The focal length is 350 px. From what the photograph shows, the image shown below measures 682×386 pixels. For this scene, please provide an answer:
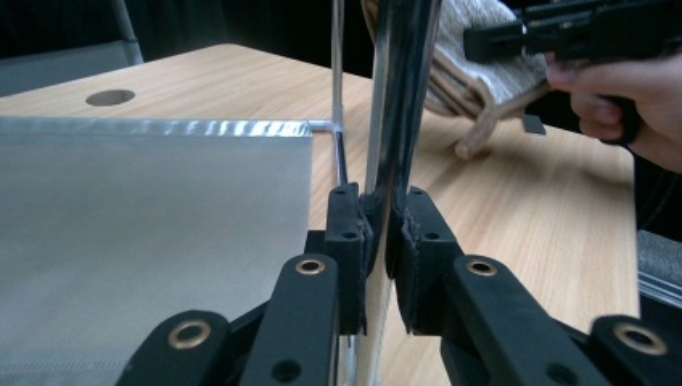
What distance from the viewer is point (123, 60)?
147.7cm

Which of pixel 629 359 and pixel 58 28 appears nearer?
pixel 629 359

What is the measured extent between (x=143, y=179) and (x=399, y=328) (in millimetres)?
224

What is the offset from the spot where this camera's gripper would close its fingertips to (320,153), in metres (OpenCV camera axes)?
(-0.028, -0.042, 0.205)

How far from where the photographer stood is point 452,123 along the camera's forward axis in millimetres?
385

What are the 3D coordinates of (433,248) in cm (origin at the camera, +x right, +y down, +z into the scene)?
(2.0, 1.2, 7.6)

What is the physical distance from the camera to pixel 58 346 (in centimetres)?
16.4

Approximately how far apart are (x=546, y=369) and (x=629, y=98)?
0.262 metres

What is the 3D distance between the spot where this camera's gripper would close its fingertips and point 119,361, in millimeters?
142

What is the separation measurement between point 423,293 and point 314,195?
19.4cm

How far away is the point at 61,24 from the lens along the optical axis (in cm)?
141.7

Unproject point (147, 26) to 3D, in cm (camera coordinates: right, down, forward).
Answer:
(-99.5, -85.8, 178.1)

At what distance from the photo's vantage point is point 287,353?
0.050 meters

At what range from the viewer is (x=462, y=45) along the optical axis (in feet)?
0.847

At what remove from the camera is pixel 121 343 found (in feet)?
0.549

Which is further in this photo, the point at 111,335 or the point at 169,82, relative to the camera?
the point at 169,82

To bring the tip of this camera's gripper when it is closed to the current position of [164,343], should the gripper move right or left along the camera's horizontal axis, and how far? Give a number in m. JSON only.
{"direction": "left", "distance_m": 0.038}

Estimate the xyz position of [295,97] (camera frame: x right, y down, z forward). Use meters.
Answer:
(-0.055, -0.116, 0.421)

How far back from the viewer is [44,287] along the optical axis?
19.0cm

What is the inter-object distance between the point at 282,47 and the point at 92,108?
43.44 inches

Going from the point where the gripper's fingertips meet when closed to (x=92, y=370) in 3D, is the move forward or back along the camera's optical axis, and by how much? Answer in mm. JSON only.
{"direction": "forward", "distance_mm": 40}

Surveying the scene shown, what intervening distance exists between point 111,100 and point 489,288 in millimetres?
451

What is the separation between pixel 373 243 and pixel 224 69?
476 mm

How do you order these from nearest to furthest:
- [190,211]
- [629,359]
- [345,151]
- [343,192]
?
[629,359] < [343,192] < [190,211] < [345,151]

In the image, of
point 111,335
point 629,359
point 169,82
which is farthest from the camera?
point 169,82

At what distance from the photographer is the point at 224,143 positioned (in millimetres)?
323
